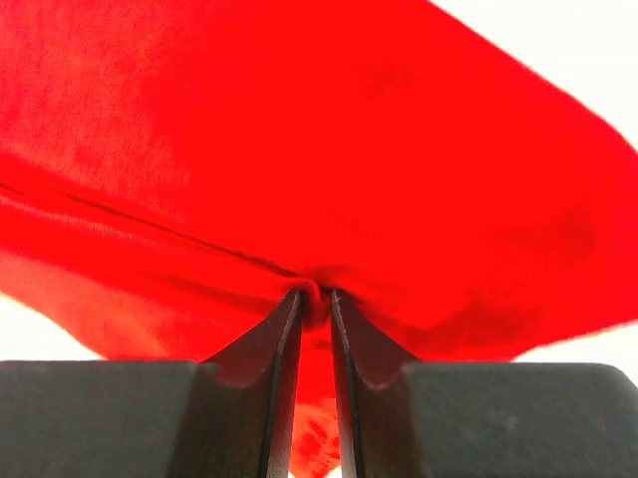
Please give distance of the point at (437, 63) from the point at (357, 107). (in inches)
about 0.9 in
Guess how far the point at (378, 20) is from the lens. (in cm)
about 10.0 cm
